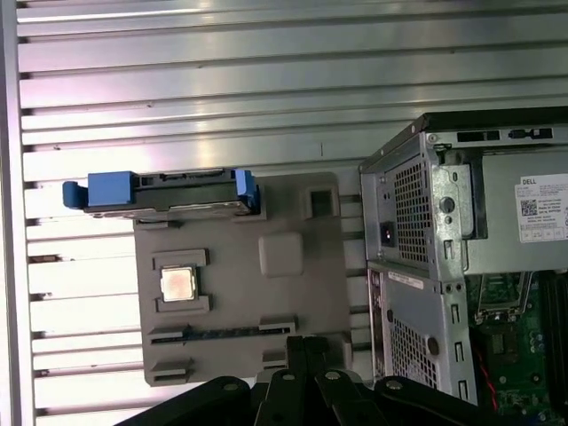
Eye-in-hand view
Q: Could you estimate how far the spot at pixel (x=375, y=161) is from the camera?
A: approximately 0.316 m
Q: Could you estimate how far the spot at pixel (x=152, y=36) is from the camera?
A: approximately 0.384 m
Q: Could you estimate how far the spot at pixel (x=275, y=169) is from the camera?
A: approximately 0.380 m
